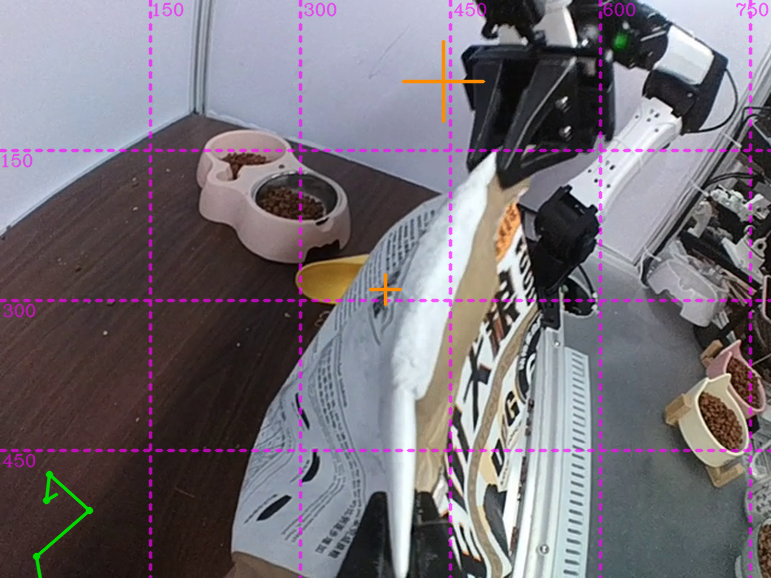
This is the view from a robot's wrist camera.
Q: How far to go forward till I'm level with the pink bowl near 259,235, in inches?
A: 15.8 inches
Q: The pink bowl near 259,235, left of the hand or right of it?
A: Left
